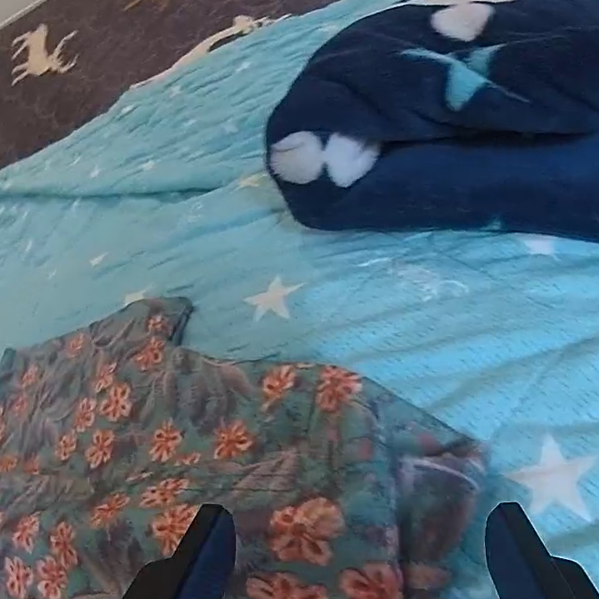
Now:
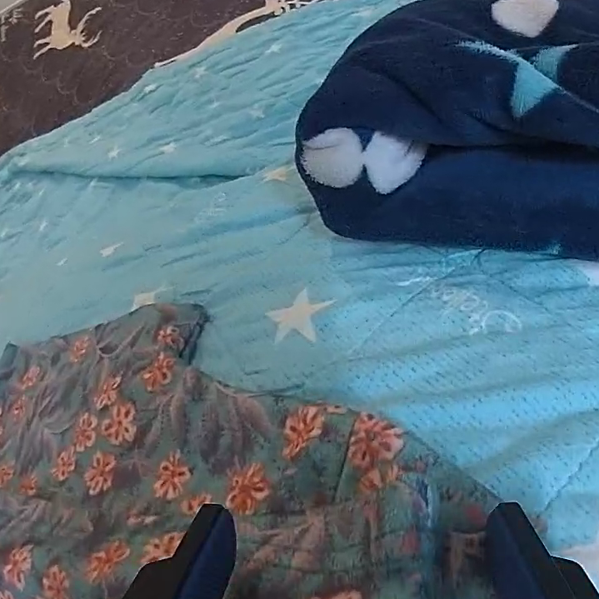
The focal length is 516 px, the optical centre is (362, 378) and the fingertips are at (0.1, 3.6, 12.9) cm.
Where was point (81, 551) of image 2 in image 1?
[84, 507]
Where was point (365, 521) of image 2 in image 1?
[328, 441]
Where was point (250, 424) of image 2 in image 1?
[233, 388]
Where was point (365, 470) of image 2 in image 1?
[331, 411]
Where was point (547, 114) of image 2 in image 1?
[481, 106]
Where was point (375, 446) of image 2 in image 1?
[339, 390]
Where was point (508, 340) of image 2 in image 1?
[456, 303]
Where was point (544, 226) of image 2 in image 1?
[486, 205]
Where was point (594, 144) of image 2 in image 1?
[525, 129]
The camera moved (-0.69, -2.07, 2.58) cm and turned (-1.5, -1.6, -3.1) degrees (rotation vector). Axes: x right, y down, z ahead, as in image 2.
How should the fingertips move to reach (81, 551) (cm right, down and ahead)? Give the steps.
In image 1: (84, 507)
Lens distortion: too large to triangulate
Depth: about 15.4 cm
Right of the camera: about -9.9 cm
Down from the camera: about 6.0 cm
Offset = (right, down, depth) - fingertips = (-9.9, 6.0, 15.4) - (0.1, 3.6, 12.9) = (-10.0, 2.4, 2.5) cm
Between the fingers? no
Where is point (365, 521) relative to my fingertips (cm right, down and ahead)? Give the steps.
In image 1: (328, 441)
Lens distortion: small
Without the rotation = (328, 441) rotated by (1.5, 1.6, 3.1) degrees = (340, 426)
Disparity in y = 426 - 521 = -95 px
Pixels from centre = 426 - 378 = 48 px
Depth = (focal length * move down - pixels from centre * move ahead) / disparity = (516 * (-2.07) - 48 * 2.58) / (-95) = (-1068.12 - 123.84) / (-95) = -1191.96 / (-95) = 12.5 cm
Right of the camera = (x - centre x) * depth / focal length = (365 - 362) * 12.5 / 516 = 0.1 cm
Down from the camera = (y - centre y) * depth / focal length = (521 - 378) * 12.5 / 516 = 3.5 cm
Offset = (right, down, depth) - fingertips = (0.1, 3.5, 12.5) - (0.1, 3.6, 12.9) = (0.0, -0.1, -0.4) cm
Between the fingers? yes
